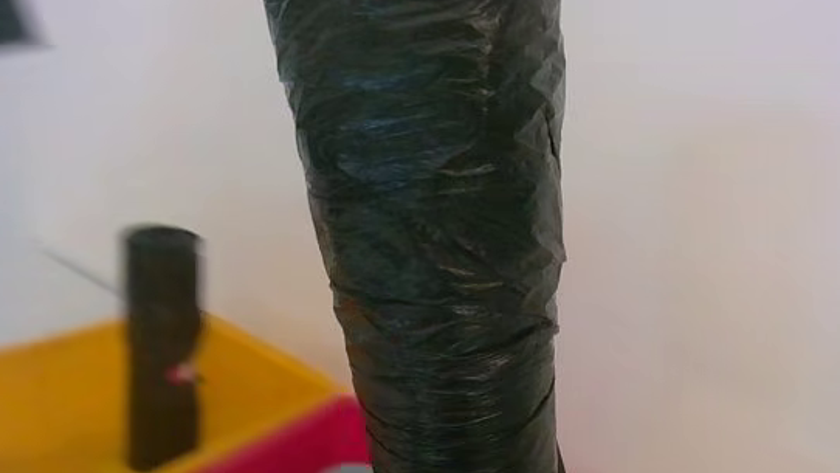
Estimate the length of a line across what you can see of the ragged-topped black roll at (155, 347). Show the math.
Physical size ≈ 4.0 cm
Edges: (127, 348), (195, 347)
Apparent size = √((195 − 127)² + (348 − 347)²) = 68 px
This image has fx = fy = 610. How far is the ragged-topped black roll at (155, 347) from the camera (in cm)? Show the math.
Depth = focal length × physical size ÷ apparent size = 610 × 4.0 ÷ 68 = 35.9 cm
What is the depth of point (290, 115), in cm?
46.9
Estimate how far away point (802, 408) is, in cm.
33.1
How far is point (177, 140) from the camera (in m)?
0.545
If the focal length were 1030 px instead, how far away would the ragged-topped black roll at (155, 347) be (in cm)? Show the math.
Depth = focal length × physical size ÷ apparent size = 1030 × 4.0 ÷ 68 = 60.6 cm
